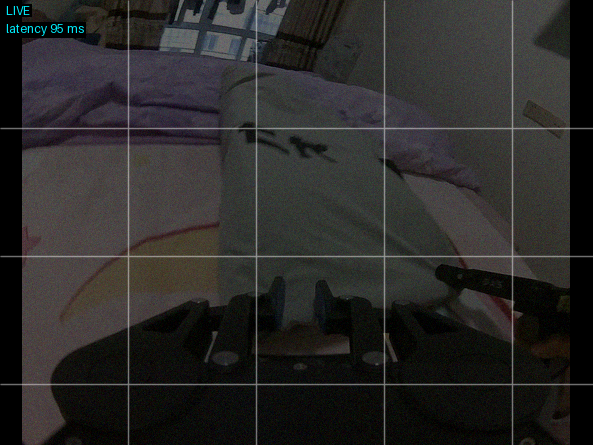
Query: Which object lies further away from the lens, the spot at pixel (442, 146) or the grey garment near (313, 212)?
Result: spot at pixel (442, 146)
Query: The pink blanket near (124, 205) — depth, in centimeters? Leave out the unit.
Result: 20.1
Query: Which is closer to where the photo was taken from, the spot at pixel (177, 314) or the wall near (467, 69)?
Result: spot at pixel (177, 314)
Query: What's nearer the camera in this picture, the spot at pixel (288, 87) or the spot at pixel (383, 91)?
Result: spot at pixel (288, 87)
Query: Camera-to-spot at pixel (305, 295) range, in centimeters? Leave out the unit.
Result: 15.6
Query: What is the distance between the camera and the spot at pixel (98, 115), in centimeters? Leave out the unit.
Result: 27.7
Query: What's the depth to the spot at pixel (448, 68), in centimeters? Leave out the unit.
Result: 122.6
